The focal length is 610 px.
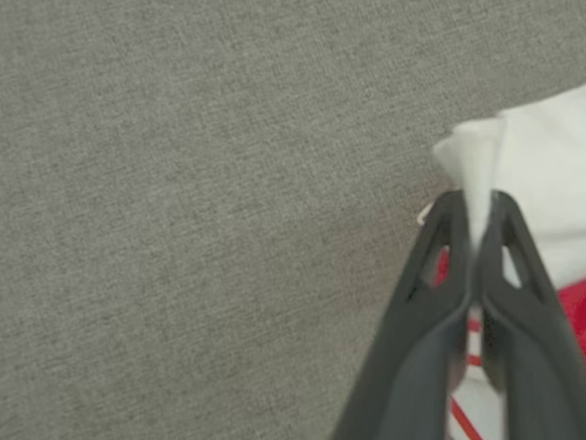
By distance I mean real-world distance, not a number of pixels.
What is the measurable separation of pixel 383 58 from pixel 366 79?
1.2cm

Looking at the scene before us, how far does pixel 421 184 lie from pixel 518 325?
0.15 m

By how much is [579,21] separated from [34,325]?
0.23m

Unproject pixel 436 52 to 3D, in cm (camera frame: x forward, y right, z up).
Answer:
(23.4, 5.6, 6.7)

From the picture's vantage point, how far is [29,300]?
231mm

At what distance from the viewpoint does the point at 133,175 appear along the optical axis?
23.5cm

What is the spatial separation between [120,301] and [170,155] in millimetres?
53

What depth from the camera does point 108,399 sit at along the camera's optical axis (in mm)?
222

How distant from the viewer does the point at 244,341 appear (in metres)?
0.22

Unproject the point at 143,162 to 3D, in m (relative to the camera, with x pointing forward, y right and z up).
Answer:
(0.236, -0.052, 0.021)

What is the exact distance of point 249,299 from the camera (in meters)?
0.22

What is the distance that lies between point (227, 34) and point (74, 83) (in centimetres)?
5.7

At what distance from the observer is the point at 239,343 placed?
221 millimetres

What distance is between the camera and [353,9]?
9.51 inches

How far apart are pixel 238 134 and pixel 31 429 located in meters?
0.12

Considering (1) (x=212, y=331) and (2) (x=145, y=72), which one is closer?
(1) (x=212, y=331)

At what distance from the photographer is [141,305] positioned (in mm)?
226

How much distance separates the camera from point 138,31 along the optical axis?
24.7 centimetres

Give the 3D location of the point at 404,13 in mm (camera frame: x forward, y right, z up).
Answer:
(239, 44, 84)
